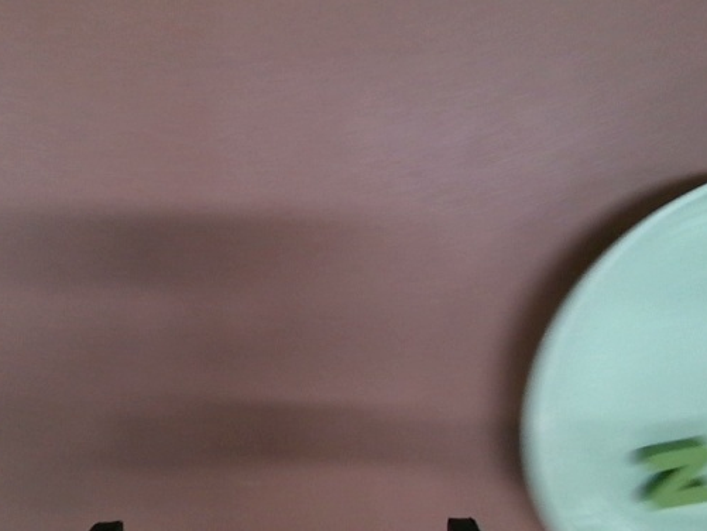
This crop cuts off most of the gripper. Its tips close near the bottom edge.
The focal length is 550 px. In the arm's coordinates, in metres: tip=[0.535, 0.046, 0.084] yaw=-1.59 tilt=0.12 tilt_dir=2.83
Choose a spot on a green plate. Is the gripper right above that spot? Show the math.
Green plate: pixel (647, 415)
Spot straight below the gripper: (303, 415)
Offset right in the image ≈ 0.155 m
Offset up in the image ≈ 0.000 m
Image right, in the arm's axes = (cos(yaw), sin(yaw)) = (cos(-1.59), sin(-1.59)) = (-0.019, -1.000)
Image up, in the arm's axes = (-sin(yaw), cos(yaw)) = (1.000, -0.019)
Move = offset right * image right + offset up * image up = 0.155 * (-0.019, -1.000) + 0.000 * (1.000, -0.019) = (-0.003, -0.155) m
Target = tip + move = (0.535, 0.046) + (-0.003, -0.155) = (0.532, -0.109) m
Length of the move = sqrt((-0.003)^2 + (-0.155)^2) = 0.155 m
Lined up (within 0.02 m)? 0.155 >= 0.02, so no
